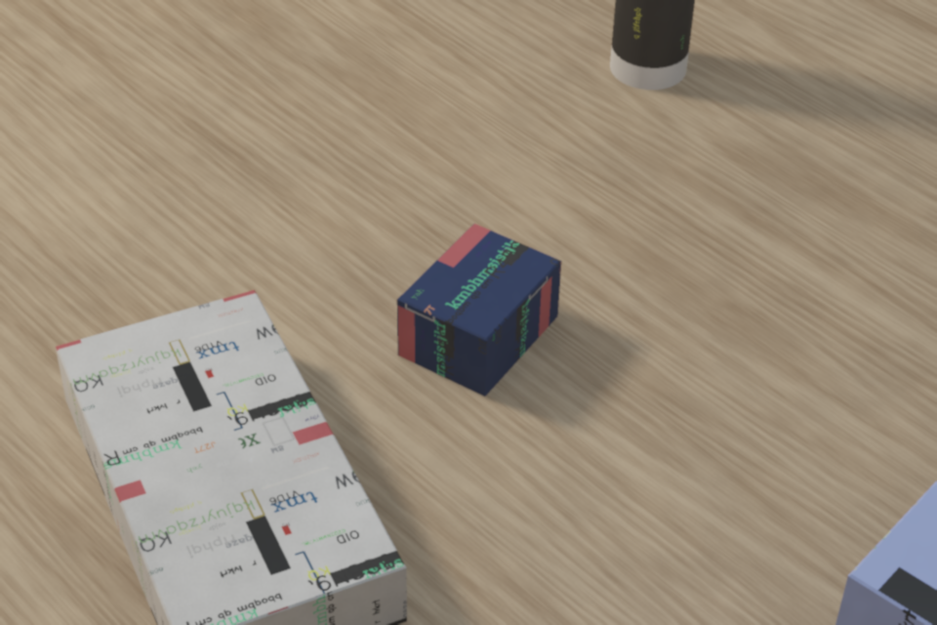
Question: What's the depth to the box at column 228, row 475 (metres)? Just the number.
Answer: 0.747

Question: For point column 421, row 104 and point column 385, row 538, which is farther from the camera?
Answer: point column 421, row 104

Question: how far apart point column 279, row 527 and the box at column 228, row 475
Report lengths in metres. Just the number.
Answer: 0.037

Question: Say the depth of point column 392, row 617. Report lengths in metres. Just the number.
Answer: 0.732

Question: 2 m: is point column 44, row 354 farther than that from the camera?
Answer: no

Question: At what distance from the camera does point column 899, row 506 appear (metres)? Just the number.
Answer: 0.789

